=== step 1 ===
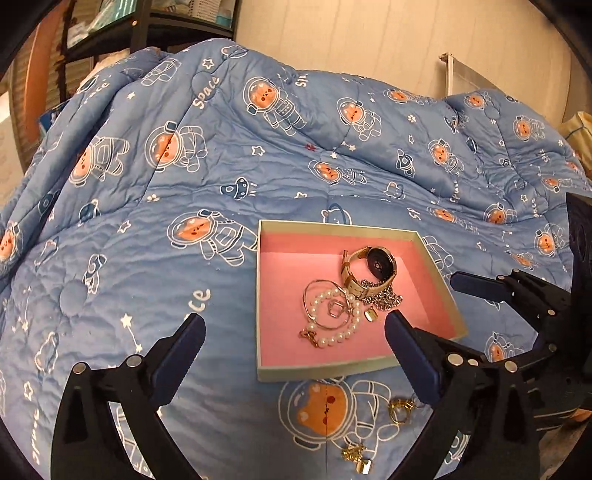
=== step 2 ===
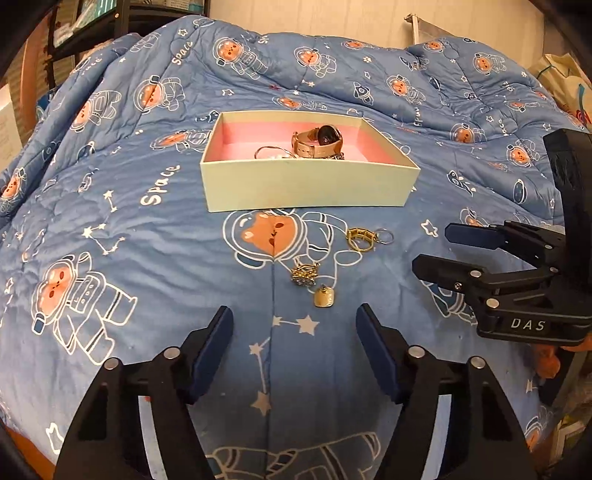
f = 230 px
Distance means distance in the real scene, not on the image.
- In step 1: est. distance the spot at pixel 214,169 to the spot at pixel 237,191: 2 inches
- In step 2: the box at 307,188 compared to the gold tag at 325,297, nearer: the gold tag
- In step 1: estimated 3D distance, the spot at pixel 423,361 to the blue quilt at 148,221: 13 inches
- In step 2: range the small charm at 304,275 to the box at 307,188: 3 inches
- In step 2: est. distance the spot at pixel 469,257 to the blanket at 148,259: 11 inches
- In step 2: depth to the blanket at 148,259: 6 inches
